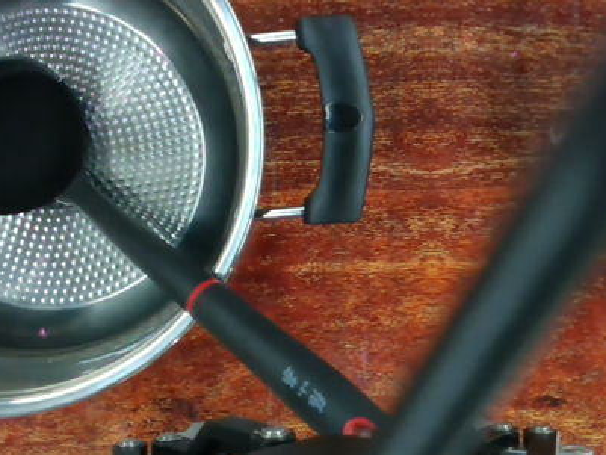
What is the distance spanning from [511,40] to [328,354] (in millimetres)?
239

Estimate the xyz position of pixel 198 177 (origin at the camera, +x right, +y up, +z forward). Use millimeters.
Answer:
(-66, 32, 437)

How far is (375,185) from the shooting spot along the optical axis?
450mm

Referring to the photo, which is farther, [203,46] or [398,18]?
[398,18]

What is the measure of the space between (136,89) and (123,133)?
0.03m

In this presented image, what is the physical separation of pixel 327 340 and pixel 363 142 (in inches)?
6.32

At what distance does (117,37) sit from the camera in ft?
1.44

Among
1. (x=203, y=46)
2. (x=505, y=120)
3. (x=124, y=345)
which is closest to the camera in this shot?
(x=124, y=345)

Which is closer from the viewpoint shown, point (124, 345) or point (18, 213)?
point (124, 345)

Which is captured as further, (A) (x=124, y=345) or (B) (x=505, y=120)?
(B) (x=505, y=120)

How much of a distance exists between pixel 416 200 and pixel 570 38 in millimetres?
146

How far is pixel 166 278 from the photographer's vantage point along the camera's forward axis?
332 millimetres

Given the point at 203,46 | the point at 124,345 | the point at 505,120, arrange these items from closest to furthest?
the point at 124,345 → the point at 203,46 → the point at 505,120

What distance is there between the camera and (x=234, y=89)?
393mm

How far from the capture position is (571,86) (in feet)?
1.46

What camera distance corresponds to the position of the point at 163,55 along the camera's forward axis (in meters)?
0.44

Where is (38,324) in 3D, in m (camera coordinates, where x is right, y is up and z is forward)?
(-0.165, -0.060, 0.435)

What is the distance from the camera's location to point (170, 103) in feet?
1.44

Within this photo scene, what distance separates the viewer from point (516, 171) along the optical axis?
44.6 cm

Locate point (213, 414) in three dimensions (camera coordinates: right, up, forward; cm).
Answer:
(-5.9, -12.4, 45.2)

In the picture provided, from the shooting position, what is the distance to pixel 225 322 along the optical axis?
0.28 m

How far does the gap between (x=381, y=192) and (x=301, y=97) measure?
0.08 metres

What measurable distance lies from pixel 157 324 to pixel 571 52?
31.3cm
